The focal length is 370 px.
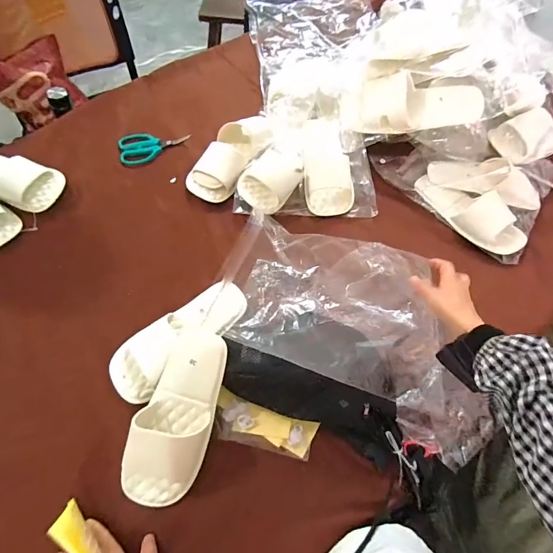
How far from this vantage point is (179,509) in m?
0.497

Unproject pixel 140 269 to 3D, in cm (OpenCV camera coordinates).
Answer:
(-26.5, -1.3, 71.8)

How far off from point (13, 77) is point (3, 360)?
90.8cm

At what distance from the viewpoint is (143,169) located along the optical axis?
76.9 centimetres

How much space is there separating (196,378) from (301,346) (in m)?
0.155

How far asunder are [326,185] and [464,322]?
0.394 metres

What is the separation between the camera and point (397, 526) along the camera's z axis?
0.482m

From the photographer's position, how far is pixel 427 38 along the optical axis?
762 mm

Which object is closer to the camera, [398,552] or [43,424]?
[398,552]

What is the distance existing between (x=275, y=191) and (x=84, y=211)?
37.4cm

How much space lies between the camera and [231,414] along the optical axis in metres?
0.541

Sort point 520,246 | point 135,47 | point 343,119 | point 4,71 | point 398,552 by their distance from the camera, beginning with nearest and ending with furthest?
point 398,552, point 520,246, point 343,119, point 4,71, point 135,47

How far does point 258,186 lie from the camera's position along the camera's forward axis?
715 millimetres

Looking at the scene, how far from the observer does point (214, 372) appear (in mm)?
520

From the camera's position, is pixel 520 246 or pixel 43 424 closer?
pixel 43 424

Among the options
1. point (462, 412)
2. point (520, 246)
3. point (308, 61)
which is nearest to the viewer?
point (462, 412)

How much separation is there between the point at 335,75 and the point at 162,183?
1.586ft

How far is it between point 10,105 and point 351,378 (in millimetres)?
1268

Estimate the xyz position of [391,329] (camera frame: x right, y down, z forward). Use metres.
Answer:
(0.188, 0.087, 0.601)

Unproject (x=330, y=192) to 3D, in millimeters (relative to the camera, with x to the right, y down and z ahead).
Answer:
(108, -168, 739)

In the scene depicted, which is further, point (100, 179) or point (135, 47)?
point (135, 47)

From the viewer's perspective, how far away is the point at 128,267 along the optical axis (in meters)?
0.714

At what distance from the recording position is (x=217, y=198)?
0.728 m
